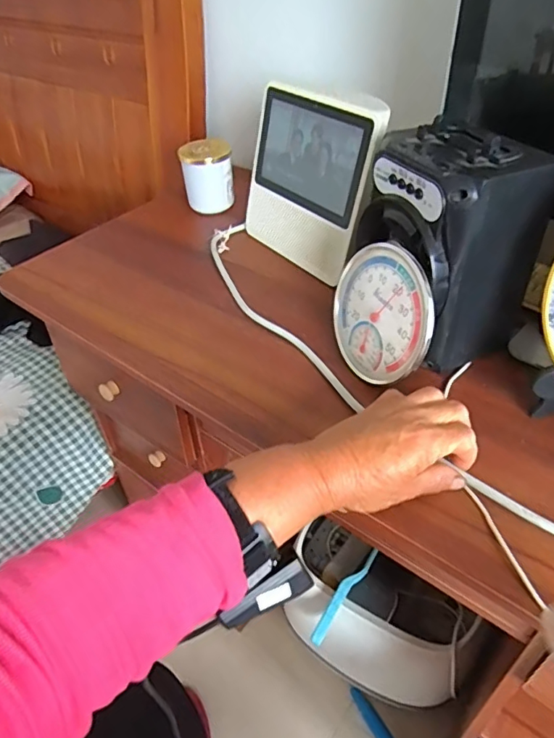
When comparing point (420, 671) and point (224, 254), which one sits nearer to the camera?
point (224, 254)

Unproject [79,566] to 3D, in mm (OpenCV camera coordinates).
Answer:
(-111, 111, 295)

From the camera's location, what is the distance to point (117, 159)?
3.258ft

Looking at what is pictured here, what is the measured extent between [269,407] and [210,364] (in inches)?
3.33

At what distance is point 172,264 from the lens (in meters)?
0.648

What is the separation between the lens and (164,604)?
0.995 ft

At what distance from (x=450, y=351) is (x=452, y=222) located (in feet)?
0.421

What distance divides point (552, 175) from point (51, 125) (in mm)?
1080

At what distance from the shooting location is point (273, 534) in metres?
0.350

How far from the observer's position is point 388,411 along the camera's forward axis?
39.4 centimetres

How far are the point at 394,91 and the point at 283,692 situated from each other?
97.7 centimetres

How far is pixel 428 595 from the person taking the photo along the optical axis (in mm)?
917

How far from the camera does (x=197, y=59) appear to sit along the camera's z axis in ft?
2.626

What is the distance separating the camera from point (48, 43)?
0.927 m

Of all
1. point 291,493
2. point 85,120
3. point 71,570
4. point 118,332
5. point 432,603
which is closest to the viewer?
point 71,570

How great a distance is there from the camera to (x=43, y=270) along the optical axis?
2.191 ft

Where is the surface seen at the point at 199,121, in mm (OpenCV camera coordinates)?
(-129, -413, 876)

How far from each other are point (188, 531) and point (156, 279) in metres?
0.388

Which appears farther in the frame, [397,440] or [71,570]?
[397,440]

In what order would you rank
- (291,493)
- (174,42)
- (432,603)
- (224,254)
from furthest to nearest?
(432,603)
(174,42)
(224,254)
(291,493)

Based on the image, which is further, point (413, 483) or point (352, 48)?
point (352, 48)

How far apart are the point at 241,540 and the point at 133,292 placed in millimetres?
385

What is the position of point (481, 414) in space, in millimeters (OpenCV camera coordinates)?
(177, 39, 457)
